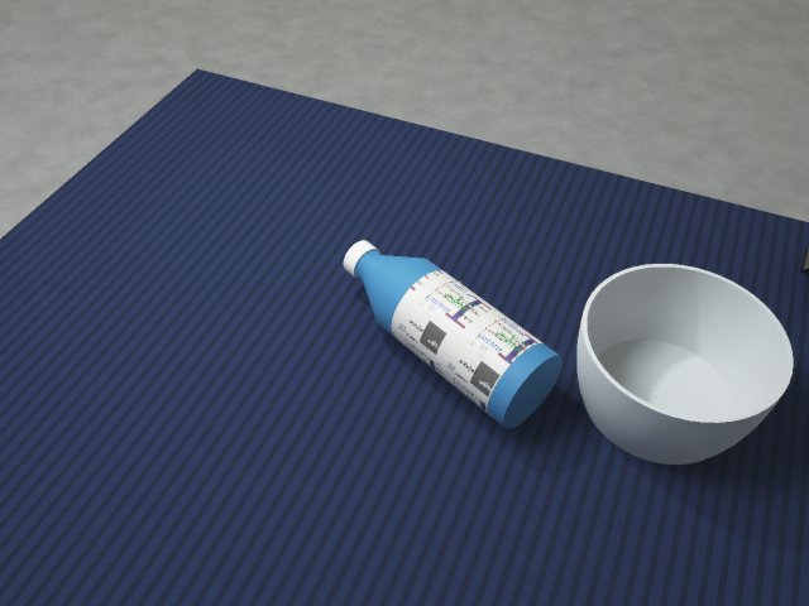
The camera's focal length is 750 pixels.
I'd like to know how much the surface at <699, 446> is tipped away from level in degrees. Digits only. 82
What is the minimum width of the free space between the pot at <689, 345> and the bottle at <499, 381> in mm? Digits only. 10
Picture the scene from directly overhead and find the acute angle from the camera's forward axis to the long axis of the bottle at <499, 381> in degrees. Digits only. 43
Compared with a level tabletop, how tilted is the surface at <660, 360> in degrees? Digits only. 0
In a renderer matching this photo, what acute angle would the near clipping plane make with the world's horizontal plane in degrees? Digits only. 42
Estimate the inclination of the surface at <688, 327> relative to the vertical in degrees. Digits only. 15
